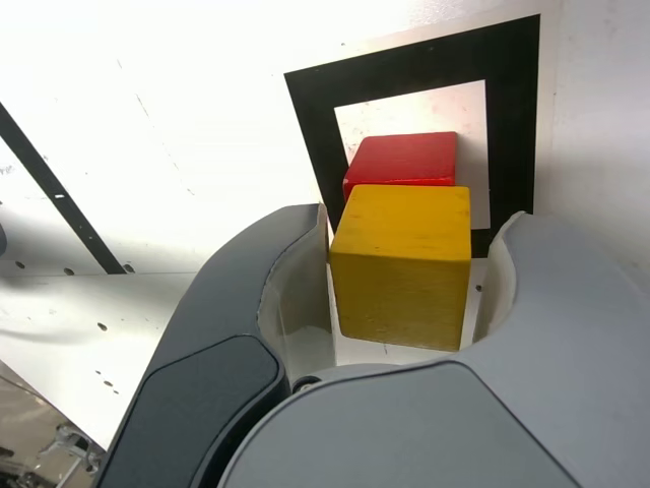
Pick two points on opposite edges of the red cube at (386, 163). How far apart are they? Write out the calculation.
Actual size ≈ 4.1 cm
Edge pixels: (348, 168), (456, 155)
Size in pixels = sqrt((456 - 348)^2 + (168 - 155)^2) = 109 px
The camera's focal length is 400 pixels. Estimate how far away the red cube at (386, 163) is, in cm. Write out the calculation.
Distance from the camera = focal length * actual size / size in pixels = 400 * 4.1 / 109 = 15.0 cm
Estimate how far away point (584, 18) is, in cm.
13.2
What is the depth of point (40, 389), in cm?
50.6
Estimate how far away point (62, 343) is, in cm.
39.9
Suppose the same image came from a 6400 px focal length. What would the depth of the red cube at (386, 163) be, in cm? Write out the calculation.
Distance from the camera = focal length * actual size / size in pixels = 6400 * 4.1 / 109 = 240.7 cm
